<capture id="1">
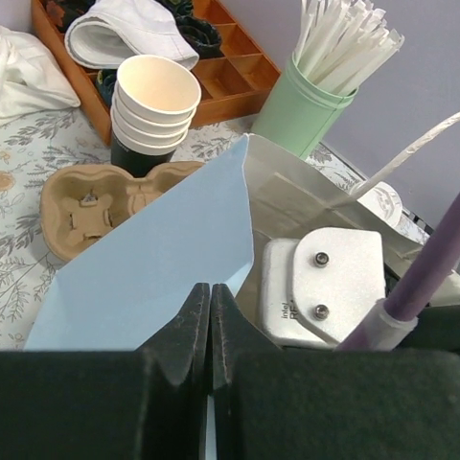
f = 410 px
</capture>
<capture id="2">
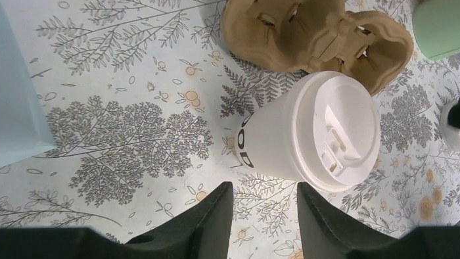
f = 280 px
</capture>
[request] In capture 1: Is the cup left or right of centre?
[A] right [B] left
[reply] B
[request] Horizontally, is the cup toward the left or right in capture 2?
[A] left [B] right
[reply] B
